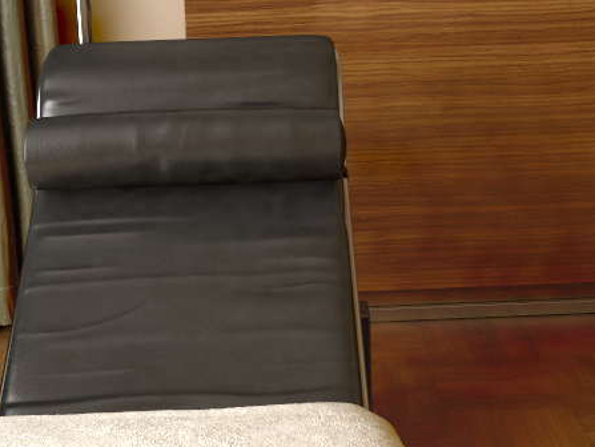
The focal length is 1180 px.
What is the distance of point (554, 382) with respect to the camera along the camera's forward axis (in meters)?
2.63

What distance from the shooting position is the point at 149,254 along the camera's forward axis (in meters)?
2.05

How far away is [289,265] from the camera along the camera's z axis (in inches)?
79.8

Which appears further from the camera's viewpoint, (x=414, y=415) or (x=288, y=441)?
(x=414, y=415)

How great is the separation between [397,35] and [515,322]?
78 centimetres

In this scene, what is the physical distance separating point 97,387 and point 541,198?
141 cm

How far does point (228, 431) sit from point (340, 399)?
0.45 meters

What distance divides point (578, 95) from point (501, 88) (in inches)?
7.4

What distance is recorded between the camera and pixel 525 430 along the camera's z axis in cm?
243

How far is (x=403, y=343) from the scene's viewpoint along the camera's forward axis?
2860mm

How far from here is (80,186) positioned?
210cm

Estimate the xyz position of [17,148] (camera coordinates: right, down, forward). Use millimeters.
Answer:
(-700, -189, 2939)

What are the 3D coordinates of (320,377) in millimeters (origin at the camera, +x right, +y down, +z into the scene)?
(35, 237, 1877)

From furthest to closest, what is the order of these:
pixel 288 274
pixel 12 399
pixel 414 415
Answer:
pixel 414 415, pixel 288 274, pixel 12 399

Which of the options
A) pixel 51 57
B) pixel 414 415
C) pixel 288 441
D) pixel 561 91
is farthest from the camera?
pixel 561 91

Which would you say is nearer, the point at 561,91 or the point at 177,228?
the point at 177,228

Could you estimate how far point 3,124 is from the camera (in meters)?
2.95

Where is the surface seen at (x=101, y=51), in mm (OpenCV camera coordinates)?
(-380, -334, 2258)

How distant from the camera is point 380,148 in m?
2.85

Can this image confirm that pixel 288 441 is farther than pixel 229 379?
No

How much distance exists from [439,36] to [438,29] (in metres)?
0.02

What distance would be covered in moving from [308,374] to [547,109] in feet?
4.02

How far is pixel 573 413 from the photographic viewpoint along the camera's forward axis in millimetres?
2493
